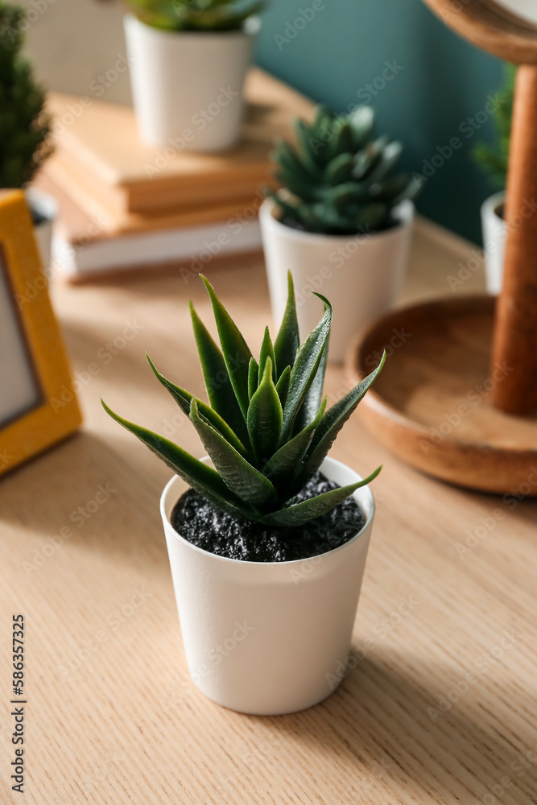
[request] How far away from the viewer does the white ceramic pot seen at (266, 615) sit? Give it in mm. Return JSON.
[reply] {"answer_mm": 410}
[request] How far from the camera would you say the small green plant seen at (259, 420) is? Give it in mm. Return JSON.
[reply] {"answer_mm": 404}
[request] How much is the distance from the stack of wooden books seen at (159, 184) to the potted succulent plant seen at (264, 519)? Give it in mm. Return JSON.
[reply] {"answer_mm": 339}
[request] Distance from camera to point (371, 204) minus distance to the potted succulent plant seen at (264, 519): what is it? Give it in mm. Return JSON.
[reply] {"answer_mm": 200}
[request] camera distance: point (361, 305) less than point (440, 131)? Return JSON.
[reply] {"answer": true}
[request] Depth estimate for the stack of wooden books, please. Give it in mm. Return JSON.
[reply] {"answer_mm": 712}
